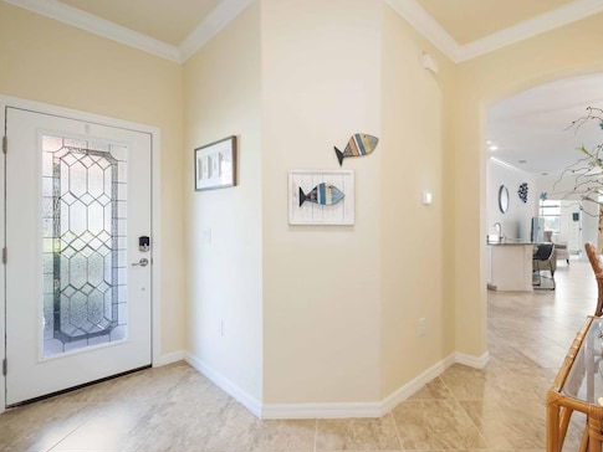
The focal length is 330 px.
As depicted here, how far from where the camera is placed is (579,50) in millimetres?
2244

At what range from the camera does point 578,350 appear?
1420 mm

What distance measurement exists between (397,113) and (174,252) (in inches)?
90.9

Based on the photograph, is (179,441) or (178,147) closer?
(179,441)

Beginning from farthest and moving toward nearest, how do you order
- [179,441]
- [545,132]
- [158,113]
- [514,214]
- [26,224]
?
[514,214], [545,132], [158,113], [26,224], [179,441]

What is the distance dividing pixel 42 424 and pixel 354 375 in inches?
80.1

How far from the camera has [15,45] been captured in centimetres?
256

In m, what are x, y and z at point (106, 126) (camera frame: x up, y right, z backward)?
(0.82, -1.56, -2.89)

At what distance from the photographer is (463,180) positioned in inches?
112

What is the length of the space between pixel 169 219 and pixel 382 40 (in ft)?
7.65

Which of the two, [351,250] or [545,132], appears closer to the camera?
[351,250]

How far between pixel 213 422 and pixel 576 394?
2042 mm

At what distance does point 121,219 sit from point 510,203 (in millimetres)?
9875

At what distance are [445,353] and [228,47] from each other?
10.2 ft

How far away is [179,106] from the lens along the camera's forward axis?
3.25m

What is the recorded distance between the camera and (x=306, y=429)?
2.11 metres

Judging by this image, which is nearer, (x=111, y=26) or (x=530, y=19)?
(x=530, y=19)

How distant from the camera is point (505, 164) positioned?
26.6ft

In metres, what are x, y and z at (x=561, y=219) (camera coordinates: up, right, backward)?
(0.26, 9.78, -11.51)

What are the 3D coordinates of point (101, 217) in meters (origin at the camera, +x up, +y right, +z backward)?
(0.07, -1.60, -2.89)

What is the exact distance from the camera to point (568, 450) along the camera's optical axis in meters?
1.79

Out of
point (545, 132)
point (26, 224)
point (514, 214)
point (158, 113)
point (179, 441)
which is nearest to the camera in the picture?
point (179, 441)

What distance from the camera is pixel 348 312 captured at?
2.22 m
